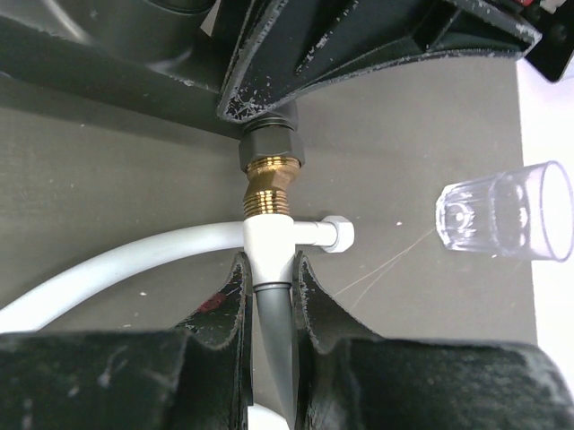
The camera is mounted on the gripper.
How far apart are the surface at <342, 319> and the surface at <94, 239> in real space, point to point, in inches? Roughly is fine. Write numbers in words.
Five inches.

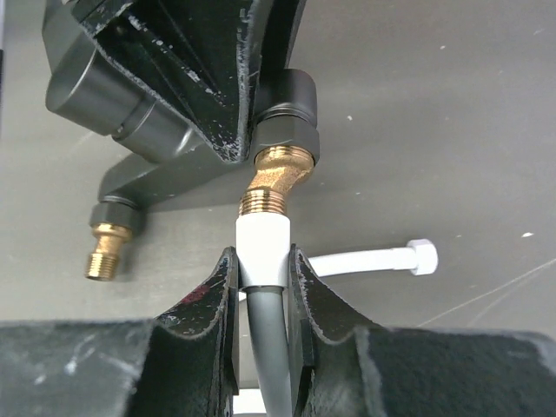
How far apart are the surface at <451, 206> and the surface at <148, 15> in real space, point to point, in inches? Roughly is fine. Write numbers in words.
Nine inches.

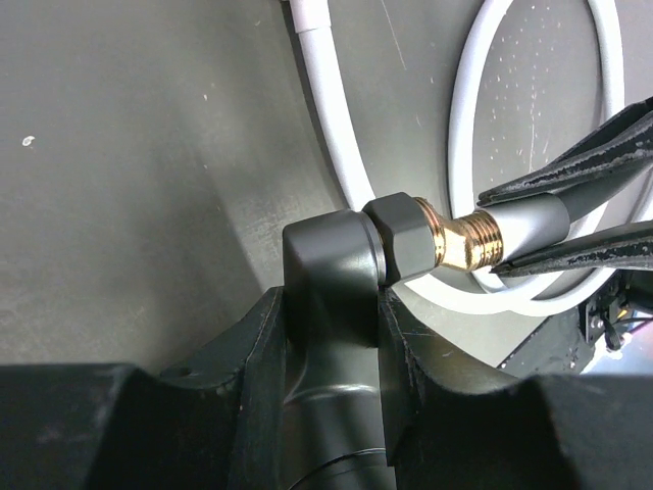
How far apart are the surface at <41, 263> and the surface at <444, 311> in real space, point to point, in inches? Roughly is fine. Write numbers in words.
Nine inches.

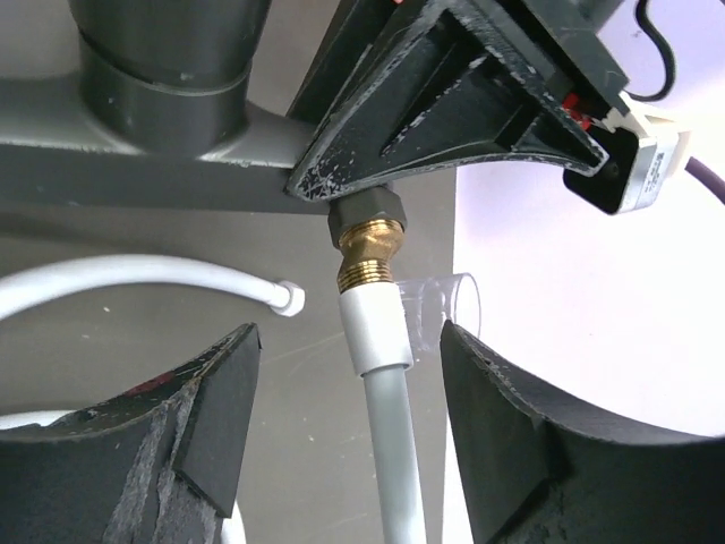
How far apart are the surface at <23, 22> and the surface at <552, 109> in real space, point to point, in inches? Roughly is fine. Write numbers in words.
Nine inches.

